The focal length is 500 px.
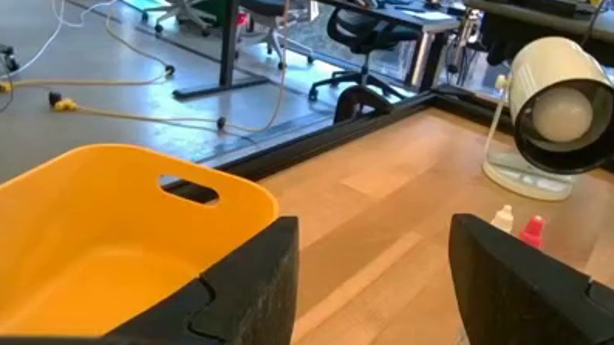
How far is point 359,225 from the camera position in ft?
1.506

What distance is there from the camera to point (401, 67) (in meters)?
3.632

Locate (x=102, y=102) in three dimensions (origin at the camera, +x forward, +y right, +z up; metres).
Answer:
(2.822, -1.149, 0.393)

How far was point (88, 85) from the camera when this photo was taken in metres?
2.994

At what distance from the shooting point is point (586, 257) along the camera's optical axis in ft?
1.544

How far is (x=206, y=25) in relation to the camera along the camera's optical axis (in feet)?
14.348

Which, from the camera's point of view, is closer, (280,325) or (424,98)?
(280,325)

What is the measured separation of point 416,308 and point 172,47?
397.2 centimetres

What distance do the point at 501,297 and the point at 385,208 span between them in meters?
0.415

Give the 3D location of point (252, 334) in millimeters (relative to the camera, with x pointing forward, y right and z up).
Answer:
(64, -7, -20)

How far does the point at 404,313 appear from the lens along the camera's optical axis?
362 mm

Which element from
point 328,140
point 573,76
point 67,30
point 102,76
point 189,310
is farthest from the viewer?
point 67,30

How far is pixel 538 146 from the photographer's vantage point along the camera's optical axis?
0.533 metres

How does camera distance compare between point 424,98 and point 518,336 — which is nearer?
point 518,336

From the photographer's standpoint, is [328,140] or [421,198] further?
[328,140]

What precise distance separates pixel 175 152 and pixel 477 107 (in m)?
1.872

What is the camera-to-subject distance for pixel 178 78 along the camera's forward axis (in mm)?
3395

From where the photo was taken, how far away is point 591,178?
0.644 m

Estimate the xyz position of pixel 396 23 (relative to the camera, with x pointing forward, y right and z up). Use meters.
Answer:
(2.005, 0.367, 0.606)

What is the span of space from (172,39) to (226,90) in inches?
46.14

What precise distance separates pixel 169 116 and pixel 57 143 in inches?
24.91

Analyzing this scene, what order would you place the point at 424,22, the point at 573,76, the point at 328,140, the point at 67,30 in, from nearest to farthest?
the point at 573,76
the point at 328,140
the point at 424,22
the point at 67,30

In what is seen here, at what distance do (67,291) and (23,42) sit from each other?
3.750 meters
